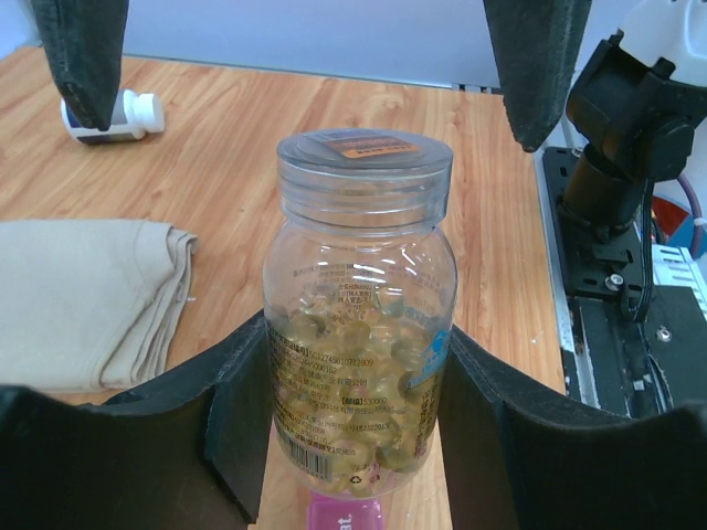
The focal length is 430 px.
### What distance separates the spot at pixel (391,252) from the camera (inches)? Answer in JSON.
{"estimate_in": 3.7}

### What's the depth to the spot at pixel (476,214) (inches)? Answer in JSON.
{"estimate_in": 16.0}

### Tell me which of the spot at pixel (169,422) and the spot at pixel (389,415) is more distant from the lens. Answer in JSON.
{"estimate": "spot at pixel (389,415)"}

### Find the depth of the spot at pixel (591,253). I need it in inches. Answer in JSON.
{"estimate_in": 14.4}

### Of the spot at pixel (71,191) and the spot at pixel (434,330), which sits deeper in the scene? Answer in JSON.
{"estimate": "spot at pixel (71,191)"}

